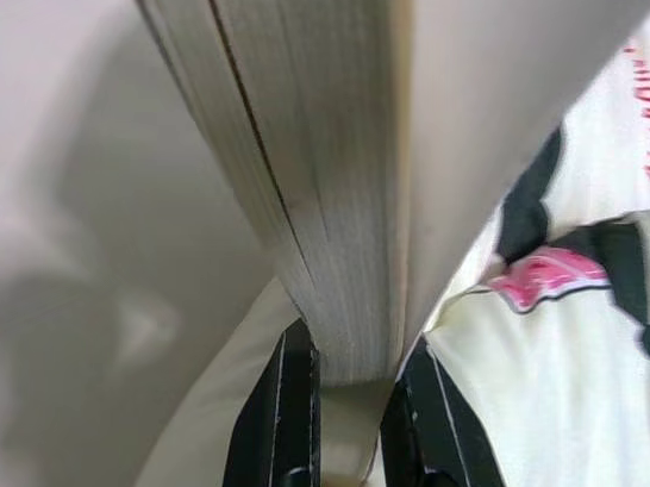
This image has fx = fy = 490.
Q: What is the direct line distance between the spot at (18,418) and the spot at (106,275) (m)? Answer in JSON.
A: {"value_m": 0.06}
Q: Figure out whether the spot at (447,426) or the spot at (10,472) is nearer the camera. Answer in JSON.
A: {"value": "spot at (447,426)"}
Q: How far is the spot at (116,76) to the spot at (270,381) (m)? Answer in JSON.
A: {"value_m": 0.20}
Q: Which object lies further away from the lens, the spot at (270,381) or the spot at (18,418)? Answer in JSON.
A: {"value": "spot at (18,418)"}
